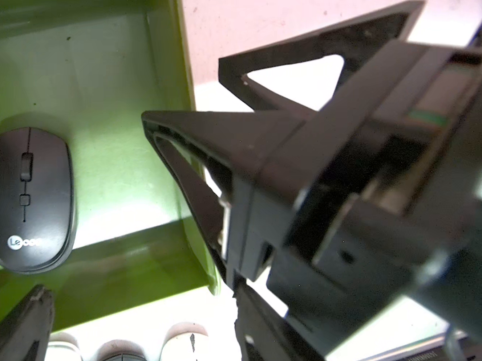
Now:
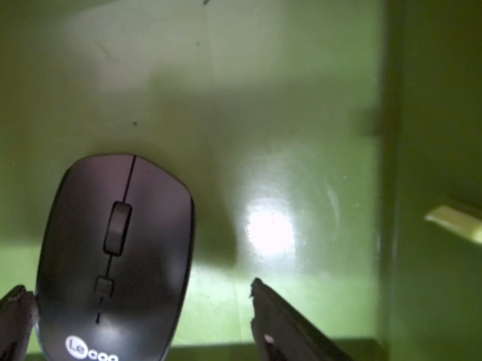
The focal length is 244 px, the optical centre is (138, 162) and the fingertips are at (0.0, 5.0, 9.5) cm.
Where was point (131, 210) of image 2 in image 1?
[33, 155]
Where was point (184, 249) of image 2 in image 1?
[68, 176]
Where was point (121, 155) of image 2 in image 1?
[22, 128]
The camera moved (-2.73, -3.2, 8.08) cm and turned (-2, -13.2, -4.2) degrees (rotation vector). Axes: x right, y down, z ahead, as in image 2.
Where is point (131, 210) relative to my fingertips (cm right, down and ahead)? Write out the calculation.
Same point in image 1: (33, 155)
Lens distortion: small
With the camera's turn undone = (33, 155) rotated by (2, 13.2, 4.2) degrees = (95, 142)
Disparity in y = 142 - 210 = -68 px
Pixels from centre = 142 - 162 = -20 px
Depth = (focal length * move down - pixels from centre * move ahead) / disparity = (244 * (-3.2) - (-20) * 8.08) / (-68) = (-780.8 - (-161.6)) / (-68) = -619.2 / (-68) = 9.1 cm
Right of the camera = (x - centre x) * depth / focal length = (131 - 138) * 9.1 / 244 = -0.3 cm
Down from the camera = (y - centre y) * depth / focal length = (210 - 162) * 9.1 / 244 = 1.8 cm
Offset = (right, down, depth) - fingertips = (-0.3, 1.8, 9.1) - (0.0, 5.0, 9.5) = (-0.3, -3.2, -0.4) cm
Would the fingertips close on that exact spot? no
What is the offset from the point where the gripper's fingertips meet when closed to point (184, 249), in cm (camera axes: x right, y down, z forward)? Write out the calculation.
Same point in image 1: (68, 176)
Lens distortion: small
With the camera's turn undone = (68, 176) rotated by (2, 13.2, 4.2) degrees = (126, 164)
Disparity in y = 164 - 249 = -85 px
Pixels from centre = 164 - 162 = 2 px
Depth = (focal length * move down - pixels from centre * move ahead) / disparity = (244 * (-3.2) - 2 * 8.08) / (-85) = (-780.8 - 16.16) / (-85) = -796.96 / (-85) = 9.4 cm
Right of the camera ~ 1.8 cm
Down from the camera ~ 3.1 cm
Offset = (right, down, depth) - fingertips = (1.8, 3.1, 9.4) - (0.0, 5.0, 9.5) = (1.8, -1.9, -0.1) cm
Would the fingertips close on that exact spot? maybe
